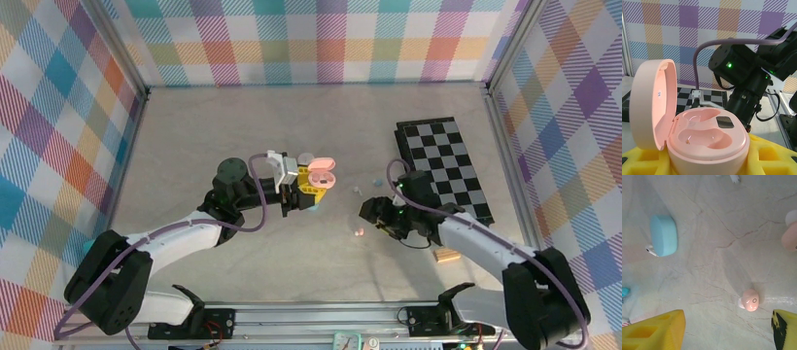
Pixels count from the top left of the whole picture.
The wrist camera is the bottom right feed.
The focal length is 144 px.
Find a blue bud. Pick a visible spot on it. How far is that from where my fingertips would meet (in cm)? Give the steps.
Where the fingertips would meet: pixel (727, 317), depth ≈ 9.3 cm
Blue bud: pixel (663, 235), depth ≈ 19.0 cm
Forward = object depth - fingertip depth = 19.0 - 9.3 = 9.7 cm
Right of the fingertips ≈ -8.4 cm
Down from the fingertips ≈ -7.2 cm
Straight-line distance = √(forward² + right² + down²) = √(9.7² + (-8.4)² + (-7.2)²) = 14.7 cm
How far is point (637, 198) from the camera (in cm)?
27.2
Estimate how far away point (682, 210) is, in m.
0.189
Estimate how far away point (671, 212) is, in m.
0.206
